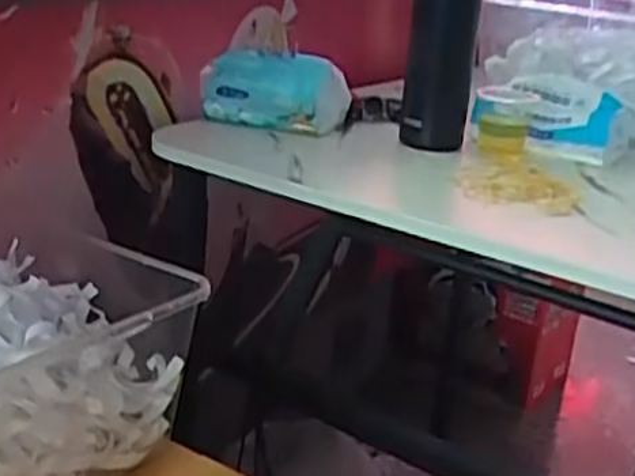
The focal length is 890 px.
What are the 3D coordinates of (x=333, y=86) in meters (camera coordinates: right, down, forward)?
(0.016, -0.148, 0.869)

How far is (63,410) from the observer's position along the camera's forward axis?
1.893ft

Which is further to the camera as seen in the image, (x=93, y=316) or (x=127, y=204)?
(x=127, y=204)

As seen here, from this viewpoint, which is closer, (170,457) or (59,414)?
(59,414)

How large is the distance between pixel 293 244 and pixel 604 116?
0.615 metres

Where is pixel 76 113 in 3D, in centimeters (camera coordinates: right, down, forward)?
(-23.2, -12.0, 84.6)

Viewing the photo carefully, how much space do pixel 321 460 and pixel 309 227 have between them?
362 millimetres

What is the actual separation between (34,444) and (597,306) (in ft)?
1.602

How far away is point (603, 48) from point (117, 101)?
0.609m

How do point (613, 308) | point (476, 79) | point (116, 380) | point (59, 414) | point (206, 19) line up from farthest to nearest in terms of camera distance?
point (476, 79), point (206, 19), point (613, 308), point (116, 380), point (59, 414)

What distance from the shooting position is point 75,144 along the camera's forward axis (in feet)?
2.793

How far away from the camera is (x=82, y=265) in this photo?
2.224 feet

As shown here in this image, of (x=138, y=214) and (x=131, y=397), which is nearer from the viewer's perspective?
(x=131, y=397)

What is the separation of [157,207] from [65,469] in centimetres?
41.4

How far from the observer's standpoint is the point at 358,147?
89.7 centimetres

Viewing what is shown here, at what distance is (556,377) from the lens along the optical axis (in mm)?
2083

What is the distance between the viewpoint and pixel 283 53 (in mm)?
908

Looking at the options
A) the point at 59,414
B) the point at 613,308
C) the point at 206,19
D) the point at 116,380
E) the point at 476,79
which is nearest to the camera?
the point at 59,414

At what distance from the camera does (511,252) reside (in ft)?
2.214

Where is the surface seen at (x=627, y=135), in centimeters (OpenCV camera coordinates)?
(35.3, -11.7, 102.5)

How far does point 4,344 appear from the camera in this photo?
1.872ft

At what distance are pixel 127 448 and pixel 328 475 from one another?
2.447ft

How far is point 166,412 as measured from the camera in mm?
645
